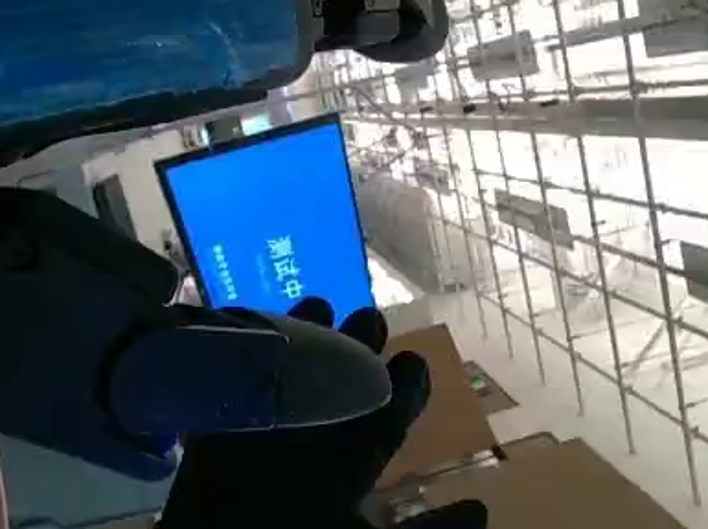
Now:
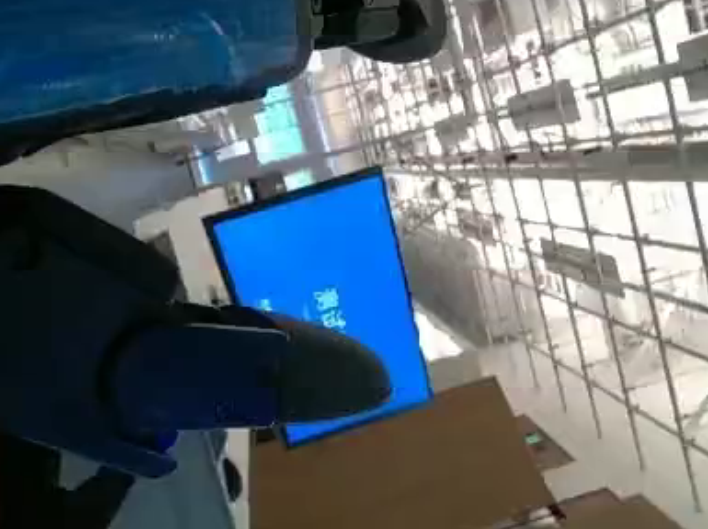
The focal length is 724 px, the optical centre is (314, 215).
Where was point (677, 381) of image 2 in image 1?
[619, 330]
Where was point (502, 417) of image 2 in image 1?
[453, 366]
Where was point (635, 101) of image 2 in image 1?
[593, 56]
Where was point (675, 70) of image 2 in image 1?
[634, 26]
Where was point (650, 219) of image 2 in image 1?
[601, 173]
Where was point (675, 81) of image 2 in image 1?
[634, 37]
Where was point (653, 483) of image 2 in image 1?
[591, 427]
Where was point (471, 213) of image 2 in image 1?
[428, 163]
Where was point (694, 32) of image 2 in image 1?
out of view
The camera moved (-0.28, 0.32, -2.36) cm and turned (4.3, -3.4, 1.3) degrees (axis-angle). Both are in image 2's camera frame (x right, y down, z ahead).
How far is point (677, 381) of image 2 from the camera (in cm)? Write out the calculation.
In image 1: (619, 330)
Lens distortion: small
With the camera's turn undone = (619, 330) rotated by (-4.3, 3.4, -1.3) degrees = (679, 383)
Shift in x = 679 - 677 = 2 px, too small to triangulate
Estimated depth ~ 369.8 cm
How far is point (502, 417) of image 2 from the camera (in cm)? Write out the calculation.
In image 1: (453, 366)
Lens distortion: small
With the camera's turn undone = (453, 366) rotated by (-4.3, 3.4, -1.3) degrees = (505, 422)
Shift in y = 422 - 417 = 5 px, too small to triangulate
Estimated depth ~ 357.4 cm
